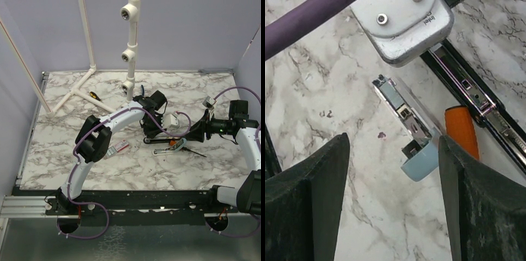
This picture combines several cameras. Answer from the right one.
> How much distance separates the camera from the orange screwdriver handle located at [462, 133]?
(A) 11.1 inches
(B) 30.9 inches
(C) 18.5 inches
(A) 11.1 inches
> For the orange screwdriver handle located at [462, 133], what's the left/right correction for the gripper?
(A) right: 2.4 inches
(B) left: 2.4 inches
(A) right: 2.4 inches
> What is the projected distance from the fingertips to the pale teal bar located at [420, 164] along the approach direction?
0.7 inches
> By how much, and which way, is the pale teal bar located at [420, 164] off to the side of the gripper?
Right: 0.7 inches
